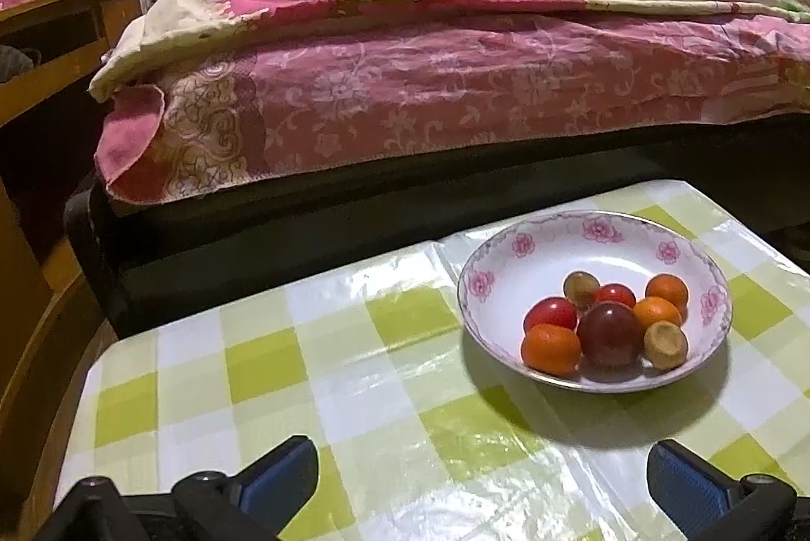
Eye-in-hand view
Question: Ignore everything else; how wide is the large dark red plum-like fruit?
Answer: 3.9 centimeters

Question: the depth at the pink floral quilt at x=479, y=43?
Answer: 39.5 centimeters

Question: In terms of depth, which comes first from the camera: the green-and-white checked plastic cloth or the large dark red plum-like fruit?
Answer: the large dark red plum-like fruit

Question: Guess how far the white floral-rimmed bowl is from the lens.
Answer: 37.9 centimeters

